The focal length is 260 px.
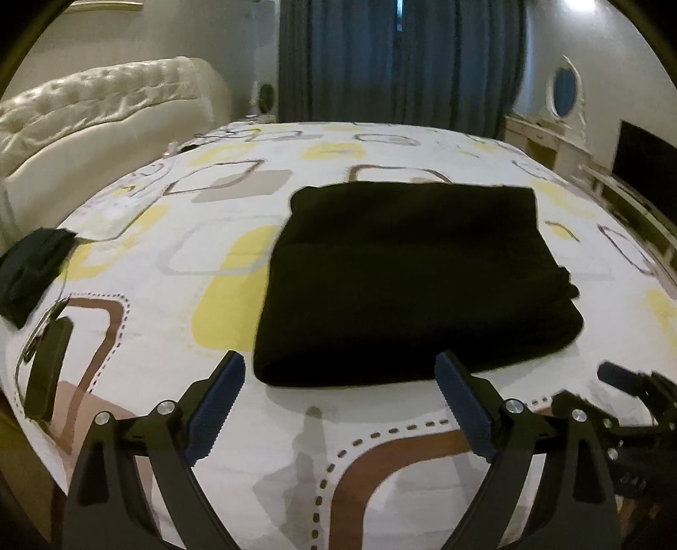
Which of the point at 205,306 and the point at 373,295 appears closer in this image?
the point at 373,295

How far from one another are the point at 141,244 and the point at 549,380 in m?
0.557

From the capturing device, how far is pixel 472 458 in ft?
0.412

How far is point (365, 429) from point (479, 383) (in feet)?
0.322

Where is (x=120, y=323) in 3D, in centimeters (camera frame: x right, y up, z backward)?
(-24.3, -4.5, -20.4)

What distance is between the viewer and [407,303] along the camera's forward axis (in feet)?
0.541

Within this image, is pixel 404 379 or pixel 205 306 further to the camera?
pixel 205 306

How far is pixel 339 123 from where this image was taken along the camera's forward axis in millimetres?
1277

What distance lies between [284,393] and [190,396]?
0.349ft

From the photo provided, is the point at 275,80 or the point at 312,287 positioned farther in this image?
the point at 275,80

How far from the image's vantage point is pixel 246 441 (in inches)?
5.44

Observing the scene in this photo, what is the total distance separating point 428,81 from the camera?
212.5 cm

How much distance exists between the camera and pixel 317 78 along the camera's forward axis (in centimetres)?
223.2

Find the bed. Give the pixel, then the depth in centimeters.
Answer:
(148, 271), 27.3 centimeters

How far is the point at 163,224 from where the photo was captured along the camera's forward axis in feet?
1.235

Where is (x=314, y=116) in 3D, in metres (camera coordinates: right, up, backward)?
(-0.306, 1.905, -2.539)

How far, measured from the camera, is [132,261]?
0.951 feet

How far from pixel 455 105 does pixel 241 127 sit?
2465mm
